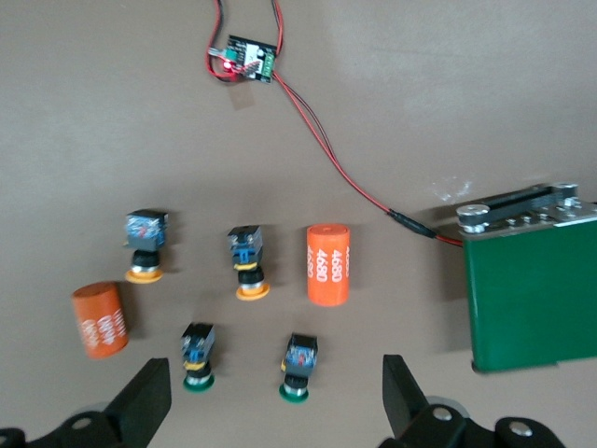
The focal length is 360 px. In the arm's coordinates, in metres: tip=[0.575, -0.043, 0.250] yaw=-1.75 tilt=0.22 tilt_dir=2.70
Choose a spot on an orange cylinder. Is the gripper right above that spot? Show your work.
Orange cylinder: pixel (328, 240)
Spot straight below the gripper: (304, 216)
Gap right in the image ≈ 0.027 m
Gap up in the image ≈ -0.012 m
Image right, in the arm's axes = (cos(yaw), sin(yaw)) = (cos(-1.75), sin(-1.75)) = (-0.178, -0.984)
Image up, in the arm's axes = (-sin(yaw), cos(yaw)) = (0.984, -0.178)
Move = gap right * image right + gap up * image up = 0.027 * (-0.178, -0.984) + (-0.012) * (0.984, -0.178) = (-0.017, -0.024) m
Target = tip + move = (0.575, -0.043) + (-0.017, -0.024) = (0.558, -0.067) m
Distance to move = sqrt((-0.017)^2 + (-0.024)^2) = 0.029 m
Lined up (within 0.02 m)? 0.029 >= 0.02, so no
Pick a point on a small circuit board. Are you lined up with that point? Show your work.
Small circuit board: pixel (247, 53)
Spot straight below the gripper: (304, 216)
Gap right in the image ≈ -0.053 m
Gap up in the image ≈ 0.169 m
Image right, in the arm's axes = (cos(yaw), sin(yaw)) = (cos(-1.75), sin(-1.75)) = (-0.178, -0.984)
Image up, in the arm's axes = (-sin(yaw), cos(yaw)) = (0.984, -0.178)
Move = gap right * image right + gap up * image up = -0.053 * (-0.178, -0.984) + 0.169 * (0.984, -0.178) = (0.176, 0.022) m
Target = tip + move = (0.575, -0.043) + (0.176, 0.022) = (0.751, -0.021) m
Distance to move = sqrt(0.176^2 + 0.022^2) = 0.177 m
Lined up (within 0.02 m)? 0.177 >= 0.02, so no
